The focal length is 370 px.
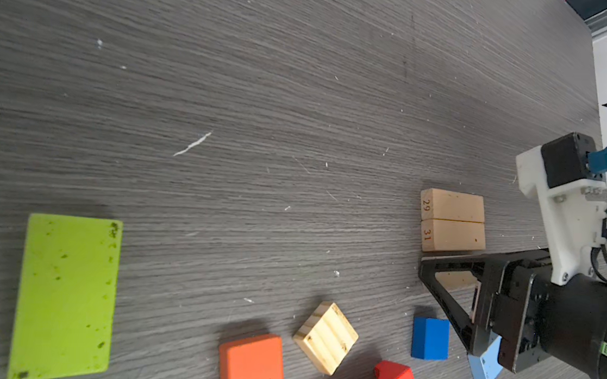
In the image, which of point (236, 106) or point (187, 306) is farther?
point (236, 106)

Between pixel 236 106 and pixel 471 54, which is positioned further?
pixel 471 54

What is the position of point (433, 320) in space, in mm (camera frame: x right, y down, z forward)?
(102, 96, 266)

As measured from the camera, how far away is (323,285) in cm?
24.3

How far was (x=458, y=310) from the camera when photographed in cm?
23.4

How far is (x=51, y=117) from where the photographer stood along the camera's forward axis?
0.20 m

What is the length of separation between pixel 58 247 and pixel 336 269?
0.14 metres

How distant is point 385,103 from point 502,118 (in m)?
0.19

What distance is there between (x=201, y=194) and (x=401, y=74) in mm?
194

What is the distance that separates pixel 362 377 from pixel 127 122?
0.653 ft

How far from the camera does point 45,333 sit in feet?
0.55

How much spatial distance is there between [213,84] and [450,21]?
0.867 feet

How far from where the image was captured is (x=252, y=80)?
245 millimetres

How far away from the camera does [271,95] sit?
24.9 centimetres

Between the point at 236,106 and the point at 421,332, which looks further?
the point at 421,332

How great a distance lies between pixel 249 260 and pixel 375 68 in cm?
17.6

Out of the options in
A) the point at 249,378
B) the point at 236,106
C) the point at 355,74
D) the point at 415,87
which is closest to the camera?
the point at 249,378

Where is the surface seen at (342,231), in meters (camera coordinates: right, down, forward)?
(0.029, 0.028, 0.257)

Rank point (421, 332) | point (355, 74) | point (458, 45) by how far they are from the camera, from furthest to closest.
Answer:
1. point (458, 45)
2. point (355, 74)
3. point (421, 332)

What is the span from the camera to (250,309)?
0.22 meters

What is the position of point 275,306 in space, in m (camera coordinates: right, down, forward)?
(-0.015, 0.066, 0.225)

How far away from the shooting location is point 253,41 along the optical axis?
0.25 metres

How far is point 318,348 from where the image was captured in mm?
218
